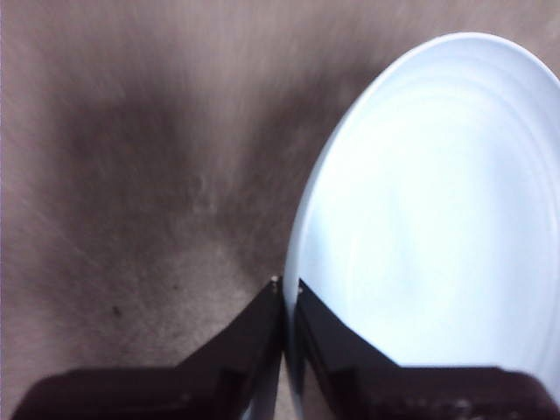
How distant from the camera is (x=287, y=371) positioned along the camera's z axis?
0.119 meters

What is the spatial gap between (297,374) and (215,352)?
0.113 ft

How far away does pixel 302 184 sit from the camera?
0.756ft

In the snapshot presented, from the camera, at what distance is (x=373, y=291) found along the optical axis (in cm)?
16.9

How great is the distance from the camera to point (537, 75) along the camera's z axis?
187 millimetres

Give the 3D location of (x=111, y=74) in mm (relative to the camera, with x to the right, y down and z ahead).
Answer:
(-94, -73, 214)

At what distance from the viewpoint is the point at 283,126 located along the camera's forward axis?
23.4cm

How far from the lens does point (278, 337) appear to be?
112mm

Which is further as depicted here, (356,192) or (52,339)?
(52,339)

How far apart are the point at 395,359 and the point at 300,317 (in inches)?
3.54

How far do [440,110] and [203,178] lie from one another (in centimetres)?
12.4

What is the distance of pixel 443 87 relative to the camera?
0.569 ft

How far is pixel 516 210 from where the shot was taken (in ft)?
0.699

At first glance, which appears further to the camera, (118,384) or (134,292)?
(134,292)

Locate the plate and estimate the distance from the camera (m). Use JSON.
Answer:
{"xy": [437, 210], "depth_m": 0.188}

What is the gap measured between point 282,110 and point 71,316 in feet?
0.510

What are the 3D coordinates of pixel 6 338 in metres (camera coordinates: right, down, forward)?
(-0.128, 0.058, 0.181)

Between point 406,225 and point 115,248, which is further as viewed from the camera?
point 115,248
